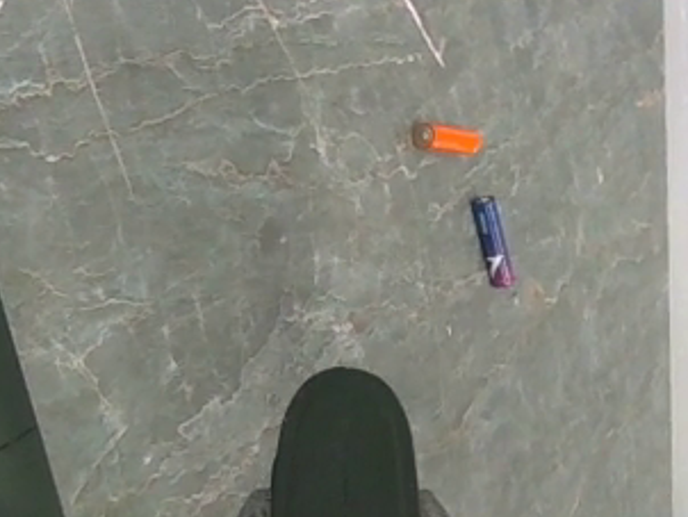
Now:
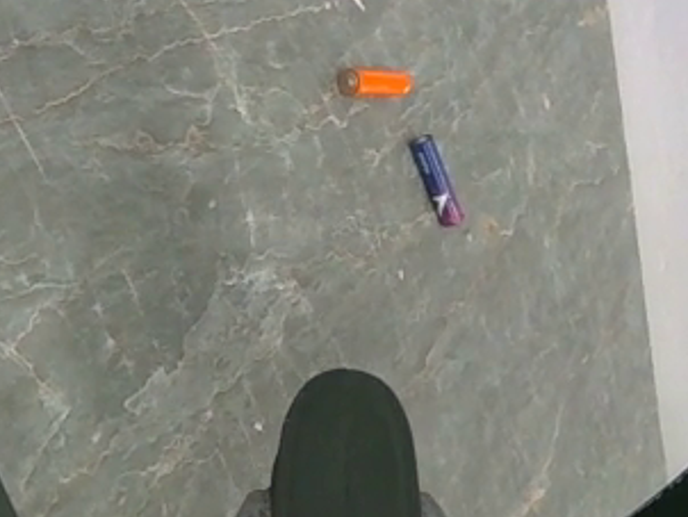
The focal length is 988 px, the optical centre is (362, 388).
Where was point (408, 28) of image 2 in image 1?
[482, 89]
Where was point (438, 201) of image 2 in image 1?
[492, 261]
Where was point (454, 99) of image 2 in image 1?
[516, 163]
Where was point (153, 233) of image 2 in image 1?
[225, 261]
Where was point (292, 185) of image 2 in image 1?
[359, 230]
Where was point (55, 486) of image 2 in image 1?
[104, 503]
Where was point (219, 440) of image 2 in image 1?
[263, 475]
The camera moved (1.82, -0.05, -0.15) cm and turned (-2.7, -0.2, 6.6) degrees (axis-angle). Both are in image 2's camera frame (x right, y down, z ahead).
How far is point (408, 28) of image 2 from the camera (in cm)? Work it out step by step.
Same point in image 1: (482, 89)
Lens distortion: small
Without the rotation = (482, 89) rotated by (2.7, 0.2, -6.6) degrees = (449, 25)
Parallax in x = 449 - 408 = 41 px
Pixels from centre = 449 - 362 = 87 px
Depth = (focal length · move right - pixels from centre · move ahead) / parallax = (988 · 1.82 - 87 · (-0.15)) / 41 = (1798.16 - (-13.05)) / 41 = 1811.21 / 41 = 44.2 cm
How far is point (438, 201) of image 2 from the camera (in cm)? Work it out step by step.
Same point in image 1: (492, 261)
Lens distortion: small
Without the rotation = (492, 261) rotated by (2.7, 0.2, -6.6) degrees = (478, 199)
Parallax in x = 478 - 438 = 40 px
Pixels from centre = 478 - 362 = 116 px
Depth = (focal length · move right - pixels from centre · move ahead) / parallax = (988 · 1.82 - 116 · (-0.15)) / 40 = (1798.16 - (-17.4)) / 40 = 1815.56 / 40 = 45.4 cm
